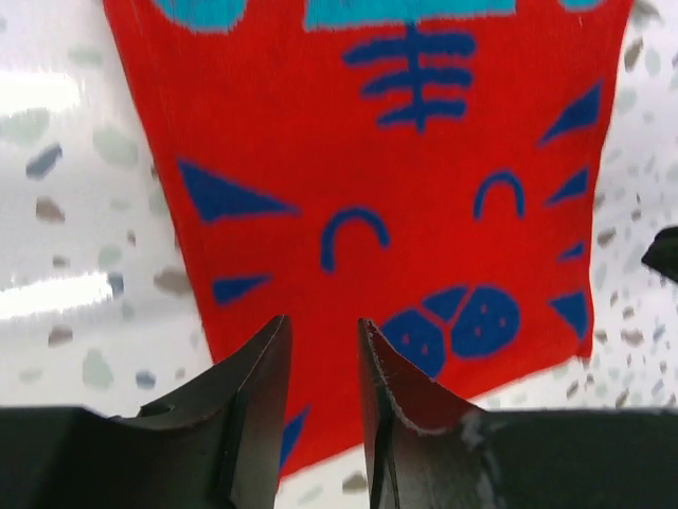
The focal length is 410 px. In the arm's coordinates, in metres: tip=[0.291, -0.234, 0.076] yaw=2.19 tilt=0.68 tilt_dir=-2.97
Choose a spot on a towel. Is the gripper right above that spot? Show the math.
Towel: at (385, 161)
Where the gripper would land: (285, 279)
Error right in the image ~ 0.053 m
Error up in the image ~ 0.057 m
Image right, in the arm's axes = (cos(yaw), sin(yaw)) = (cos(2.19), sin(2.19)) = (-0.580, 0.814)
Image up, in the arm's axes = (-sin(yaw), cos(yaw)) = (-0.814, -0.580)
Move = error right * image right + error up * image up = 0.053 * (-0.580, 0.814) + 0.057 * (-0.814, -0.580) = (-0.077, 0.010) m
Target = tip + move = (0.291, -0.234) + (-0.077, 0.010) = (0.214, -0.224) m
Distance to move = sqrt((-0.077)**2 + 0.010**2) = 0.078 m
Lined up (within 0.02 m)? 0.078 >= 0.02, so no
